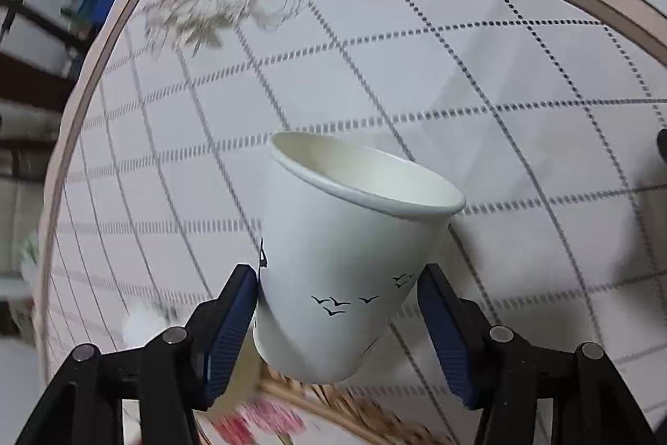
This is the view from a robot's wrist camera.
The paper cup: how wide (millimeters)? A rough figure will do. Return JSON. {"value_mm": 51}
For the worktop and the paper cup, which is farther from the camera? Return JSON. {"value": "worktop"}
